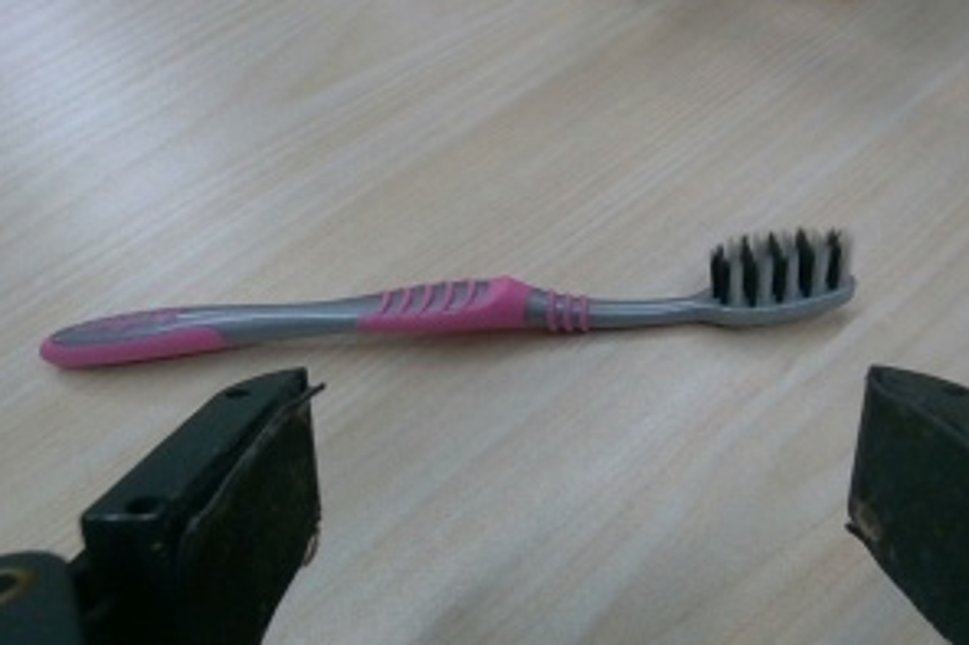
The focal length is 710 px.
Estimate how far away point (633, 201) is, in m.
0.18
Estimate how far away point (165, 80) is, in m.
0.23
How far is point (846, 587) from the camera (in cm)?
12.5
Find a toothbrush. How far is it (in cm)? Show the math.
Location: (780, 273)
Edge pixels: (65, 366), (848, 269)
Size in pixels = sqrt((848 - 65)^2 + (366 - 269)^2) = 789 px
Actual size: about 18.1 cm
Distance from the camera = focal length * actual size / size in pixels = 710 * 18.1 / 789 = 16.3 cm
